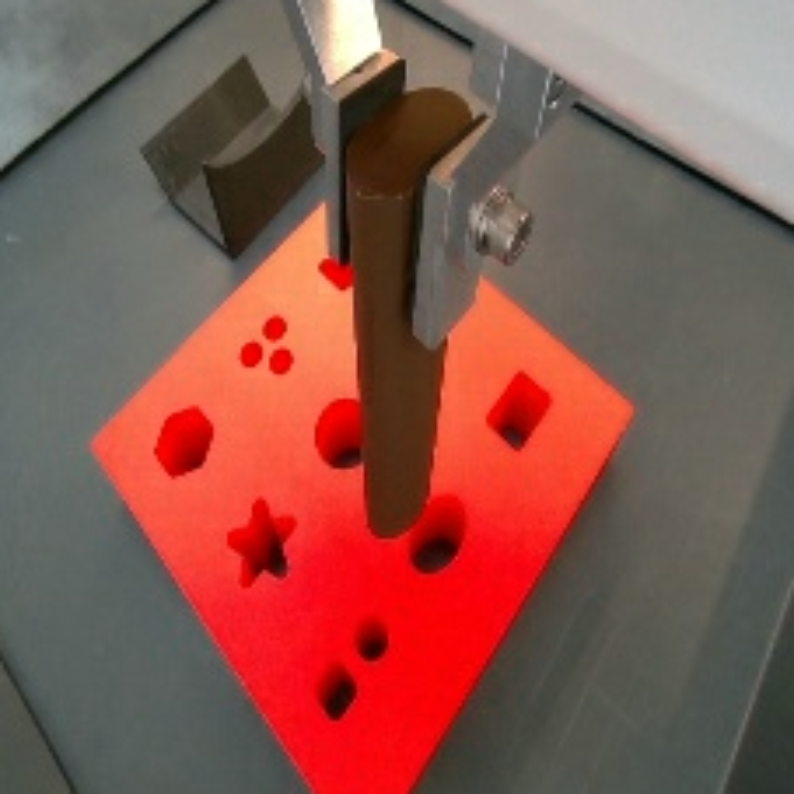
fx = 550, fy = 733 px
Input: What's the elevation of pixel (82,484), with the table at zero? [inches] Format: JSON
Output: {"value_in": 0.0}
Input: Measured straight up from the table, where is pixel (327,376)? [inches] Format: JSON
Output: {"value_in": 1.9}
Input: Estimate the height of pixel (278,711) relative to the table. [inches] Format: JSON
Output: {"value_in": 2.0}
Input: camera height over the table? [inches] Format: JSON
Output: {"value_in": 13.0}
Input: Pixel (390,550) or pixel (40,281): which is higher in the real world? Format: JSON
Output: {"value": "pixel (390,550)"}
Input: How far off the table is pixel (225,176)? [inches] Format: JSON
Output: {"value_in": 2.3}
